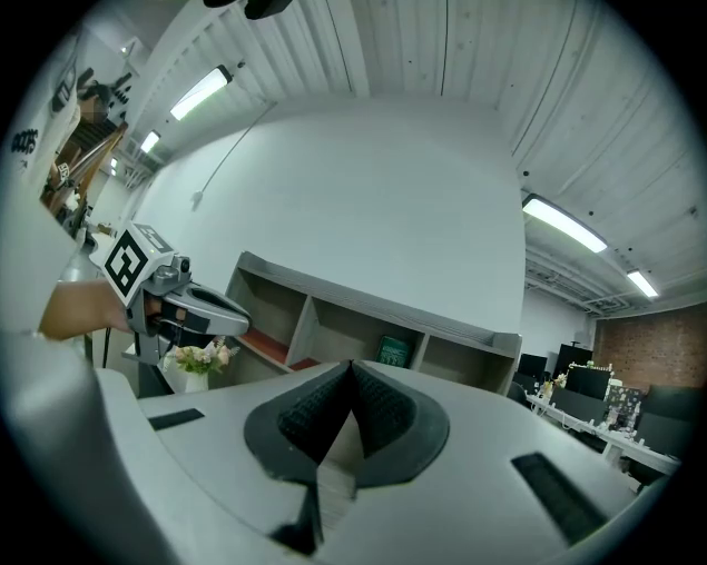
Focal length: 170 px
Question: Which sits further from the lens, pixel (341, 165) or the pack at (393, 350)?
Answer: pixel (341, 165)

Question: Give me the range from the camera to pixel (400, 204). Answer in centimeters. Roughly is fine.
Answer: 61

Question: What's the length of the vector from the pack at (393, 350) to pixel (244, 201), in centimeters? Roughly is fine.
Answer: 104

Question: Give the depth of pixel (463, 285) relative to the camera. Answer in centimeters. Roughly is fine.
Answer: 50

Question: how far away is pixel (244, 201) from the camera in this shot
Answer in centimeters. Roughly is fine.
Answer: 80

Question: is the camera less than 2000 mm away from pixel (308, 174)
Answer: yes

